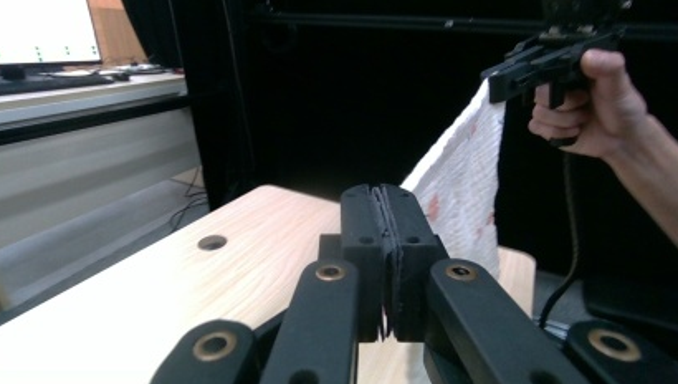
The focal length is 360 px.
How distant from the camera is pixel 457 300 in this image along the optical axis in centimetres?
6.2

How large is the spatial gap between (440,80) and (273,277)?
32.48 inches

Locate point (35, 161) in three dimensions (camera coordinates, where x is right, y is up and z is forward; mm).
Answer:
(-1112, 112, 1310)

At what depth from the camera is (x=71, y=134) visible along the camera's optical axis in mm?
1395

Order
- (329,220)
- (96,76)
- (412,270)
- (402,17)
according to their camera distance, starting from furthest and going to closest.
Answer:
1. (96,76)
2. (402,17)
3. (329,220)
4. (412,270)

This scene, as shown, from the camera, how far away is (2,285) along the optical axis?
1.355 metres

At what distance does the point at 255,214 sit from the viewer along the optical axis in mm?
729

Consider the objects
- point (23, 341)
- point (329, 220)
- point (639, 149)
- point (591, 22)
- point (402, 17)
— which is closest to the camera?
point (591, 22)

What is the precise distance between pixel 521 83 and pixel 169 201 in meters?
2.113

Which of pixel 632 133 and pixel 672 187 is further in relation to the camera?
pixel 672 187

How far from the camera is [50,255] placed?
157.6cm

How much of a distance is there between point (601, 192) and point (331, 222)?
0.915m

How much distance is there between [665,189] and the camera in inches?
14.73

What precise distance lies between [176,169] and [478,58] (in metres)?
1.513

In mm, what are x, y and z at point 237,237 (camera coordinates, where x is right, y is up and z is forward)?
(-185, -83, 653)

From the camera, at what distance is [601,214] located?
1.123 metres

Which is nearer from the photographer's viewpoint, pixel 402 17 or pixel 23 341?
pixel 23 341

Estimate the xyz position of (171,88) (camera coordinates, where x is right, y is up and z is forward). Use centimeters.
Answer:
(-71.5, 44.0, 152.6)

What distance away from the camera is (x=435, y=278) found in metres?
0.069

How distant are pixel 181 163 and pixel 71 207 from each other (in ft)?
1.758

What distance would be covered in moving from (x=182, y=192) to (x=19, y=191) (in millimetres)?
909

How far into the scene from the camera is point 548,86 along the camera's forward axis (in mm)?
322

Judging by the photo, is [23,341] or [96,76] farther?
[96,76]
